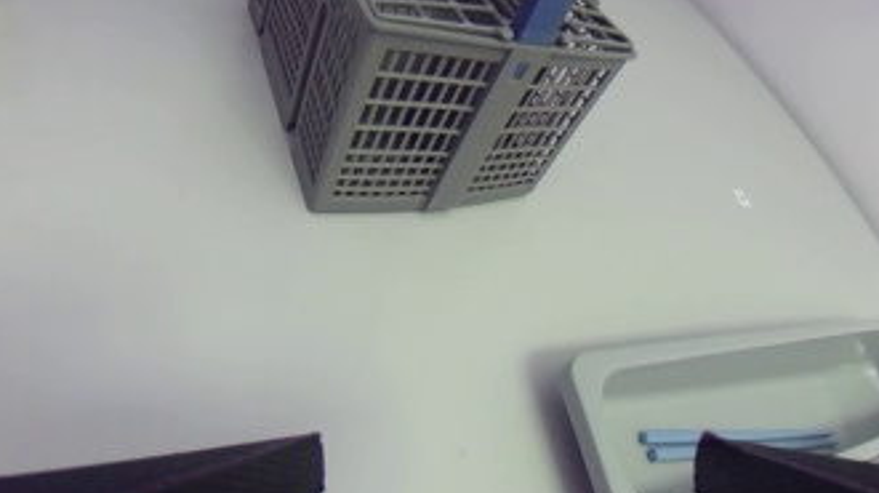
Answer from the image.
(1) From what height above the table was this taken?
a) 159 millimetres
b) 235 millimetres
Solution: b)
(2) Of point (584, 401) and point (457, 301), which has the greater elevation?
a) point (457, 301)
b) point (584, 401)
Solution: b)
